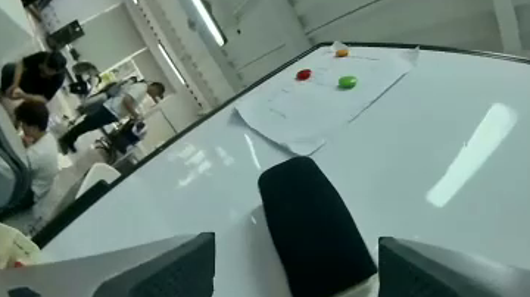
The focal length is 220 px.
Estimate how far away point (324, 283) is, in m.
0.105
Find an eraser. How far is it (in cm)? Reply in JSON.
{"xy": [317, 230], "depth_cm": 12.9}
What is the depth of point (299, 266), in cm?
11.6
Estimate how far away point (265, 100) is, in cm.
37.8
